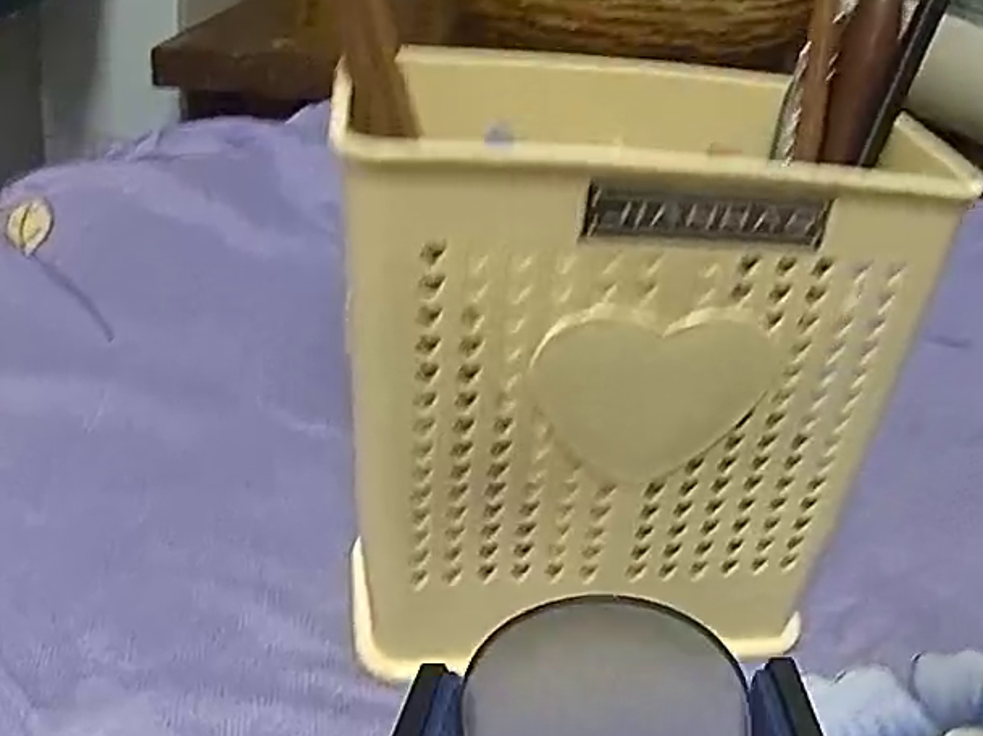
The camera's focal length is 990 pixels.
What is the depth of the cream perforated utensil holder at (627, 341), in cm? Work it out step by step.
True size ≈ 13.0 cm
Edge pixels: (352, 365), (911, 338)
Size in pixels = √((911 − 352)² + (365 − 338)²) = 560 px
Depth = focal length × true size / size in pixels = 990 × 13.0 / 560 = 23.0 cm
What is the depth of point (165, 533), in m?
0.294
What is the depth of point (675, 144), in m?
0.257
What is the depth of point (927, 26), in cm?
23.7
